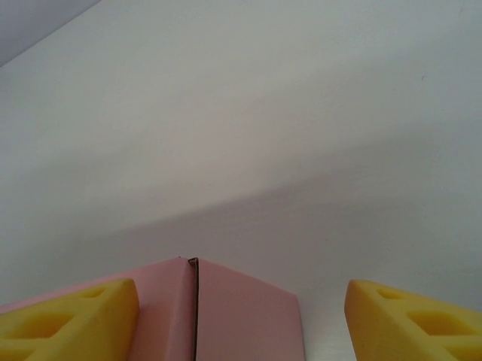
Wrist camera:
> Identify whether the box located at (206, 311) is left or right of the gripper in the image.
left
